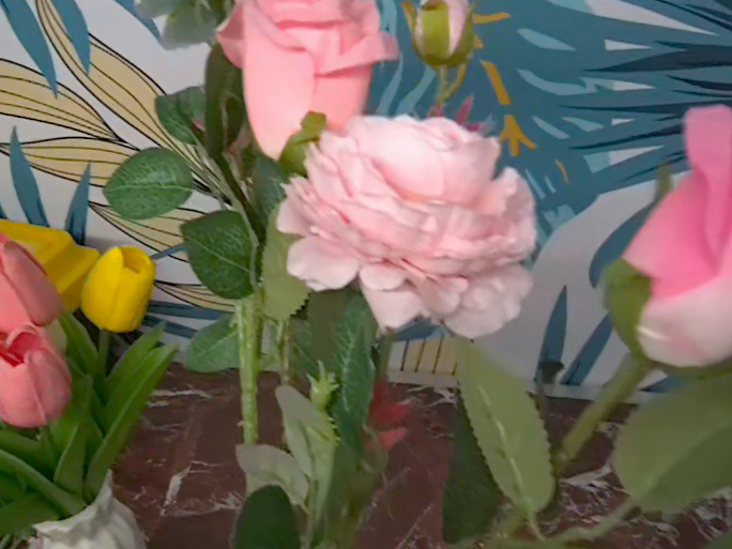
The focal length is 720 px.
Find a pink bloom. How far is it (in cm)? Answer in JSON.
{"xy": [400, 212], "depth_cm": 19.1}
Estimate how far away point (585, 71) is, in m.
0.58
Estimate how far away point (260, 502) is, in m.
0.20
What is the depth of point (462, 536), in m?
0.24
